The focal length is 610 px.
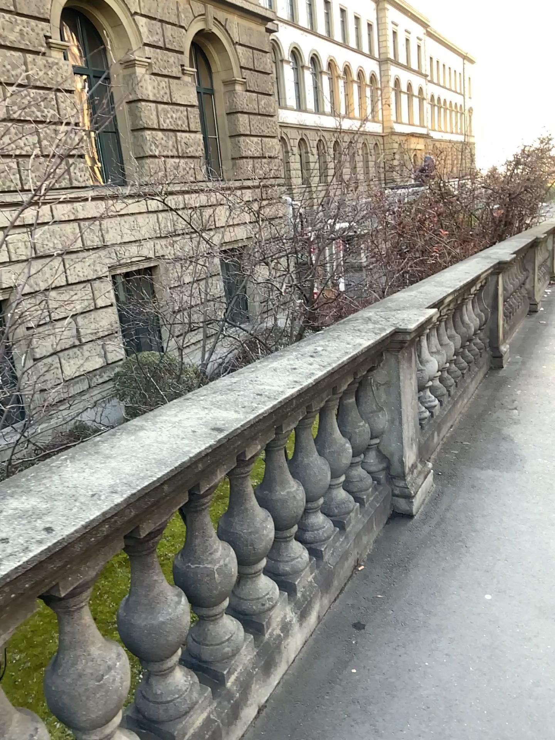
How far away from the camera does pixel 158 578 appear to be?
5.54 feet

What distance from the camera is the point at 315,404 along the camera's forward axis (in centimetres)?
248

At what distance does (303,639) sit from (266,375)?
103 cm

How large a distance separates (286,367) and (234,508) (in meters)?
0.54

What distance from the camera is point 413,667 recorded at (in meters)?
2.18

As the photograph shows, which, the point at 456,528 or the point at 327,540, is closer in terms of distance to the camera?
the point at 327,540

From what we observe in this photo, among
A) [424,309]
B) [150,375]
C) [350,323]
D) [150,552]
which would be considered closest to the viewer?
[150,552]

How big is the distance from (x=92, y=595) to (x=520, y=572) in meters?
1.81

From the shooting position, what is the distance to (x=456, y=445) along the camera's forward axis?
164 inches

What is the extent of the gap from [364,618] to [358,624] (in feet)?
0.13

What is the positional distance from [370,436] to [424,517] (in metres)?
0.53

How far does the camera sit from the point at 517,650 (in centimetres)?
224

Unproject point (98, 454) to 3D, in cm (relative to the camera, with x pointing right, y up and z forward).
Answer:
(-43, -22, 149)

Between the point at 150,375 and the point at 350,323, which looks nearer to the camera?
the point at 150,375

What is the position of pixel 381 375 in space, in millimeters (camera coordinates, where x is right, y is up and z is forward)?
(554, -73, 3217)

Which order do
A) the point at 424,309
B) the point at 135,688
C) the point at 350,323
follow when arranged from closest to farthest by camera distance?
the point at 135,688, the point at 350,323, the point at 424,309

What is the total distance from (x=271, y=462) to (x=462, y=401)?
121 inches

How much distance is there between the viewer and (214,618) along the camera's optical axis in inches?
76.8

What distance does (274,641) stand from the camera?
7.13 ft

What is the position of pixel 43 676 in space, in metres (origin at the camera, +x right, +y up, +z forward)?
(-0.55, -0.75, 1.45)

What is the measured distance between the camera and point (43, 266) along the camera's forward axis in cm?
200

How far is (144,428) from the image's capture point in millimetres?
1661

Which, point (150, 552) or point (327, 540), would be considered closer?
point (150, 552)
